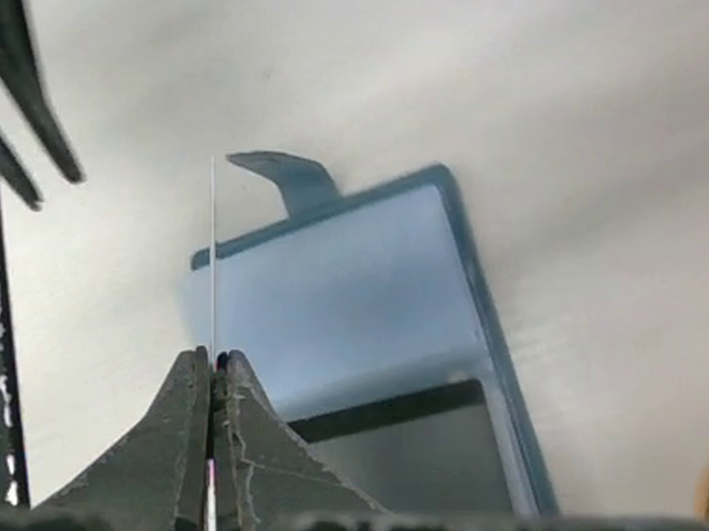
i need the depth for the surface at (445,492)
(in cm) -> ~24.6 cm
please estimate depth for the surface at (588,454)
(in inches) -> ~9.9 in
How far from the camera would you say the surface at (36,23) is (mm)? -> ~415 mm
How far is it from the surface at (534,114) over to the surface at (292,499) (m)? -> ~0.243 m
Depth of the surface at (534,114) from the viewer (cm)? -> ~30.2 cm
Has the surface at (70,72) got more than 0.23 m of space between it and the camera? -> yep
